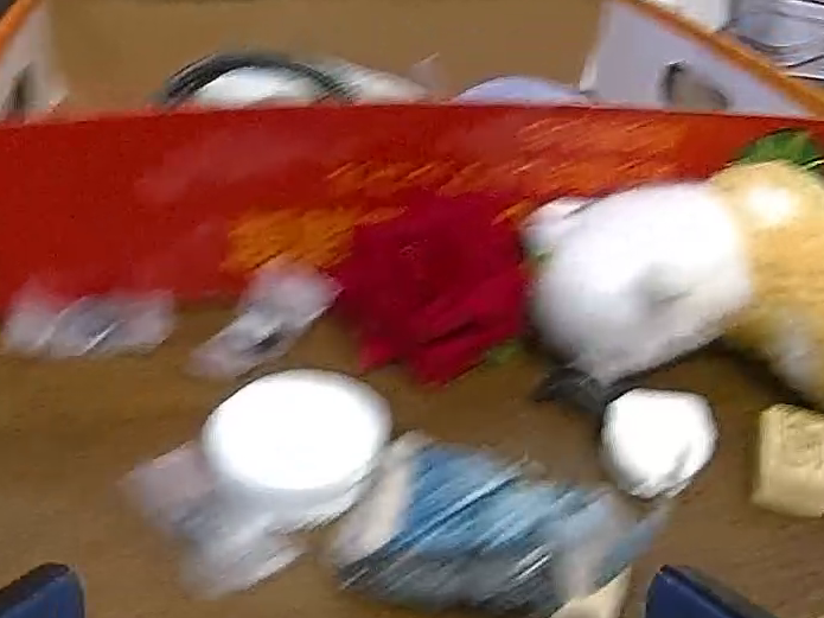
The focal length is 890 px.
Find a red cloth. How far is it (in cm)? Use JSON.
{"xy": [432, 284], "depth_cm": 25.6}
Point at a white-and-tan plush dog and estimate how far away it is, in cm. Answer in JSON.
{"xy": [728, 272], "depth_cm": 25.2}
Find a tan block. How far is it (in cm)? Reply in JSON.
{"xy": [799, 462], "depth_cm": 22.2}
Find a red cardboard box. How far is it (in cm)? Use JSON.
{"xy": [254, 201], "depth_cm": 26.8}
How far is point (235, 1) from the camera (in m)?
0.441
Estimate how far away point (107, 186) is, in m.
0.253
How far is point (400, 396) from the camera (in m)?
0.256
